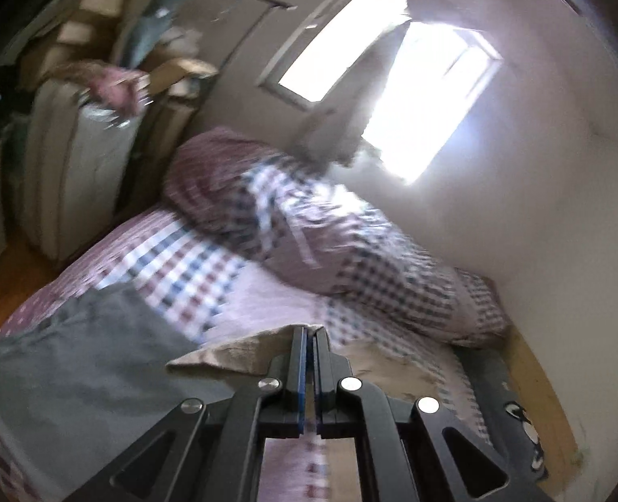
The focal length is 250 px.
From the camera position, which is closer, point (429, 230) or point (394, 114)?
point (394, 114)

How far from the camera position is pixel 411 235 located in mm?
1363

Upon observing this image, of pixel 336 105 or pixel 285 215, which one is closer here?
pixel 285 215

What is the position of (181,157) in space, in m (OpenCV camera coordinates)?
(-0.408, -0.310, 0.693)

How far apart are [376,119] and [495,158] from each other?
0.770 metres

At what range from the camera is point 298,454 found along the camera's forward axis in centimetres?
32.3

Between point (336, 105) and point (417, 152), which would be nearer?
point (336, 105)

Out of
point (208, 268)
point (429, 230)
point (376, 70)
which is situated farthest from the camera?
point (429, 230)

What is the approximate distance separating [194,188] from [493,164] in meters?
1.564

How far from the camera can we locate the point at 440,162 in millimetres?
1177

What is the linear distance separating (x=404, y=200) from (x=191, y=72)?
3.996 feet

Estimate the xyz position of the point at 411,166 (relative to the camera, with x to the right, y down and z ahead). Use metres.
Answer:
(0.573, -0.484, 1.262)

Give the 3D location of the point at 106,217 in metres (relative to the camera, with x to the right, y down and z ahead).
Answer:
(-0.903, -0.172, 0.834)

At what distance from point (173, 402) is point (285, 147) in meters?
1.186

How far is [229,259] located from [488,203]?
1.499 m

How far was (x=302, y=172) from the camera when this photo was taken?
102.1 cm

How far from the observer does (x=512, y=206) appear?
4.044ft

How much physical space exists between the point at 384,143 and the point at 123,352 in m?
1.419

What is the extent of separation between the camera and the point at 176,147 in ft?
3.246

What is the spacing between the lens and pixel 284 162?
98.0 cm

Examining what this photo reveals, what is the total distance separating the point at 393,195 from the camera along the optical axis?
127.4 cm

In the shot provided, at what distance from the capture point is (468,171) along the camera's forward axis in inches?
46.42

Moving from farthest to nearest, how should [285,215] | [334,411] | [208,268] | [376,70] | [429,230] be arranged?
[429,230], [376,70], [285,215], [208,268], [334,411]
